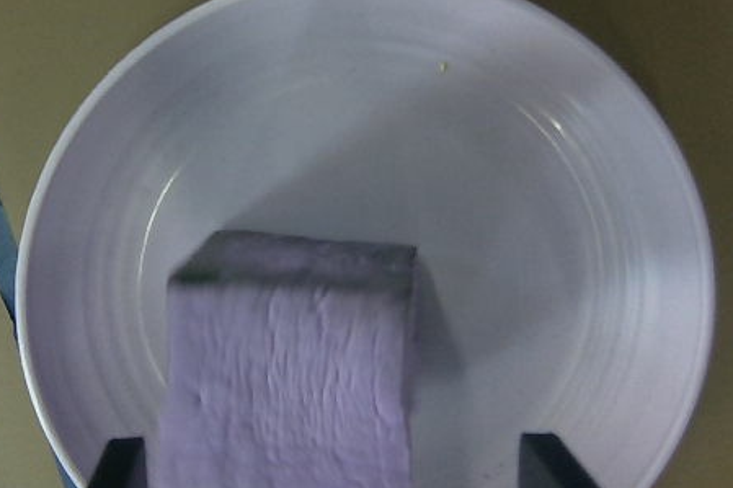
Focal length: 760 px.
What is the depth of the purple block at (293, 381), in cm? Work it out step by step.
Real size: about 6.2 cm
Edge pixels: (169, 370), (411, 392)
Size in pixels = sqrt((411 - 169)^2 + (392 - 370)^2) = 243 px
Distance = focal length * real size / size in pixels = 760 * 6.2 / 243 = 19.4 cm
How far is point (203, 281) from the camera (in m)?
0.192
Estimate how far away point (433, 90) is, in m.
0.223
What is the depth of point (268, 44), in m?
0.216
